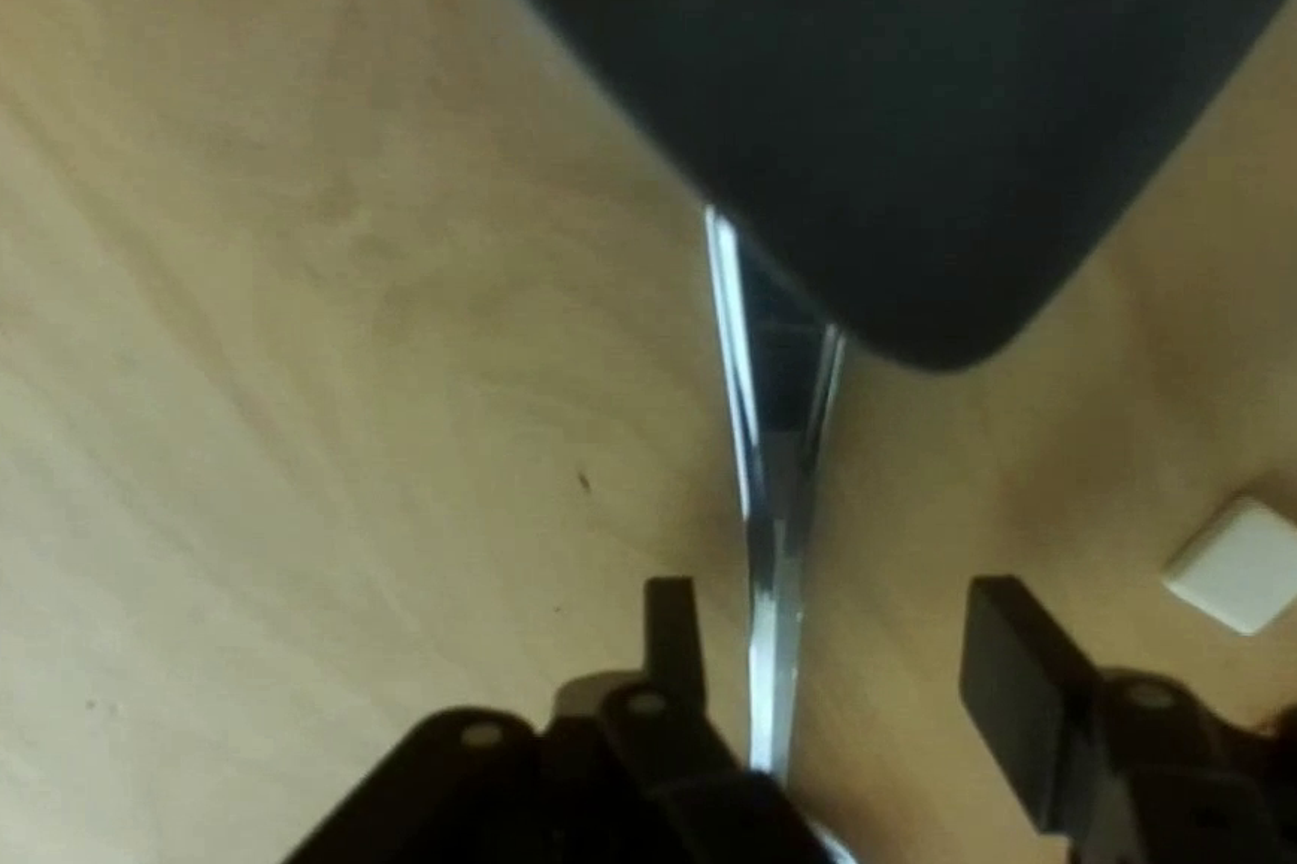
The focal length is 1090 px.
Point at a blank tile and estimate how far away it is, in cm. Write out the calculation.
Position in the image: (1254, 560)
Endpoints: (1203, 610), (1290, 523)
Apparent size = √((1290 - 1203)² + (610 - 523)²) = 123 px
Real size ≈ 1.8 cm
Depth = focal length × real size / apparent size = 1090 × 1.8 / 123 = 16.0 cm
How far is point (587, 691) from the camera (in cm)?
15.4
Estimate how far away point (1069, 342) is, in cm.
15.5
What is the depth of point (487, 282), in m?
0.152
